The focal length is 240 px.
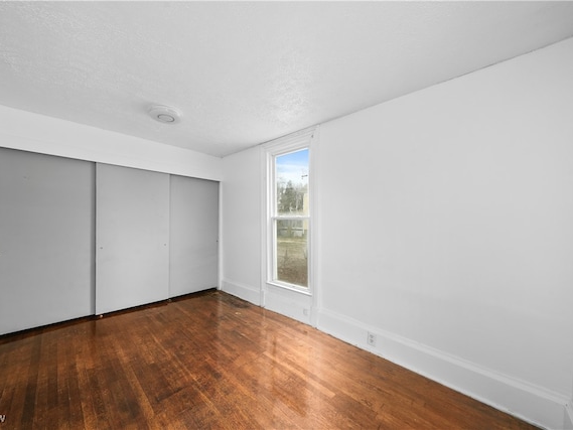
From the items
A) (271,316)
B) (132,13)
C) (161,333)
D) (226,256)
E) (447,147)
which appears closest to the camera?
(132,13)

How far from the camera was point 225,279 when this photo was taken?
13.8 ft

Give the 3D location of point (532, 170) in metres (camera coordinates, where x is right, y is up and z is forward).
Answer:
(1.64, 0.30, 1.70)

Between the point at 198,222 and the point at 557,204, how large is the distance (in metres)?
4.02

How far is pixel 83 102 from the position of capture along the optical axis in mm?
2225

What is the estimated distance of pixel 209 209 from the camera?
162 inches

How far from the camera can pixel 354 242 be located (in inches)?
101

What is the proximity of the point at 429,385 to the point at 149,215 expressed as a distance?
374 centimetres

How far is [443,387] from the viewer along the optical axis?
6.35 feet

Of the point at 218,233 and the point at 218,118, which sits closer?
the point at 218,118

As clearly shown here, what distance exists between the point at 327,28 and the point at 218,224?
344 cm

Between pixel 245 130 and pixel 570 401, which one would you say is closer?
pixel 570 401

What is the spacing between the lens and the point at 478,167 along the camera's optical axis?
1.88 metres

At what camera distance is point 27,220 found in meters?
2.43

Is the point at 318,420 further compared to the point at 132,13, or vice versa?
the point at 318,420

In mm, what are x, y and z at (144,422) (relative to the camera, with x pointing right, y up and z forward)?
(-923, -1339, 1460)

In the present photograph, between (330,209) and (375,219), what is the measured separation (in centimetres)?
52

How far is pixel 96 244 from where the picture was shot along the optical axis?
9.54 feet

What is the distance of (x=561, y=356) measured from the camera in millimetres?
1614

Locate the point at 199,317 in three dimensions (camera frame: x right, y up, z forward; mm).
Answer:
(-1158, -1357, 3036)

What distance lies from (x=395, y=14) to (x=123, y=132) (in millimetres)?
3275

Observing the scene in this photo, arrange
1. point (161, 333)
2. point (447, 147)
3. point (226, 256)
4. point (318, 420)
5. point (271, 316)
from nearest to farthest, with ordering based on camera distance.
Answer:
point (318, 420), point (447, 147), point (161, 333), point (271, 316), point (226, 256)

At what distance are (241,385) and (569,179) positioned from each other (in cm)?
265
